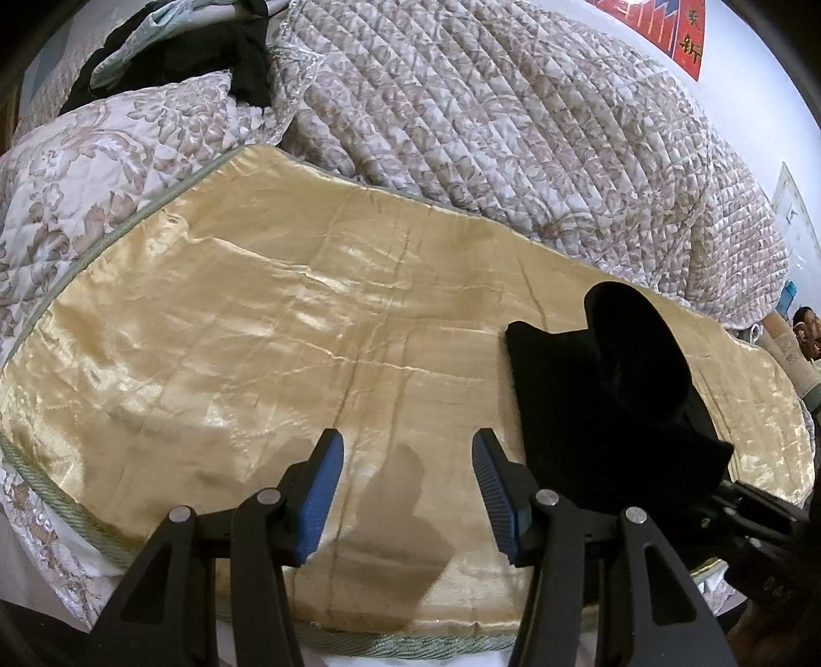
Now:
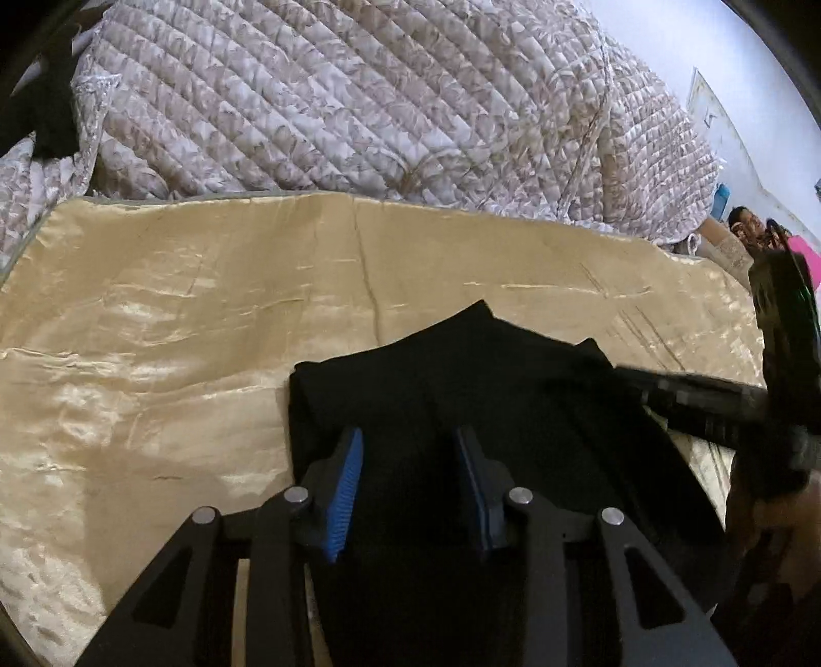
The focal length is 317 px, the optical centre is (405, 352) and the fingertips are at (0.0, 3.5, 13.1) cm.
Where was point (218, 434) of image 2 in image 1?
[457, 352]
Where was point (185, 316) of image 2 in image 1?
[403, 274]
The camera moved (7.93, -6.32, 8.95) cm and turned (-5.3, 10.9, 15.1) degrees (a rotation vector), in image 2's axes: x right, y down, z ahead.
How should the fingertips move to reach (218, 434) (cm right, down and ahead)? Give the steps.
In image 1: (457, 352)
Lens distortion: too large to triangulate
Depth by eye ≈ 12.9 cm
Right of the camera ≈ -9.0 cm
Down from the camera ≈ 3.9 cm
Offset = (right, down, depth) − fingertips = (-9.0, 3.9, 12.9) − (0.0, 3.5, 13.1) = (-9.0, 0.4, -0.2) cm
Between the fingers? no
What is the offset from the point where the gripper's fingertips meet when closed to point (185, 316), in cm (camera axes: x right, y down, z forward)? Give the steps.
In image 1: (403, 274)
Lens distortion: too large to triangulate
Depth by eye ≈ 18.2 cm
Right of the camera ≈ -15.5 cm
Down from the camera ≈ -2.5 cm
Offset = (right, down, depth) − fingertips = (-15.5, -2.5, 18.2) − (0.0, 3.5, 13.1) = (-15.5, -6.0, 5.1) cm
Between the fingers? no
